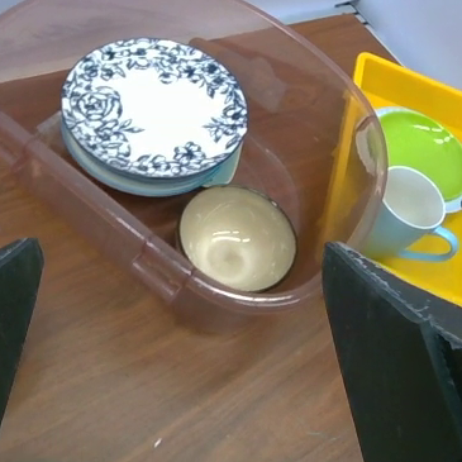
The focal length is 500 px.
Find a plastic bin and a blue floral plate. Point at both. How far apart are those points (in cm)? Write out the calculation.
Plastic bin: pixel (17, 60), depth ≈ 52.4 cm
Blue floral plate: pixel (152, 106), depth ≈ 58.8 cm
Offset in the image plane ≈ 14.4 cm
Depth offset = 58.8 − 52.4 = 6.4 cm
Straight-line distance = √(offset in the image plane² + depth offset²) = √(14.4² + 6.4²) = 15.8 cm
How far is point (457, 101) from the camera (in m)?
0.765
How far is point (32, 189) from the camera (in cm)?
55.9
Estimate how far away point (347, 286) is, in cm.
12.3
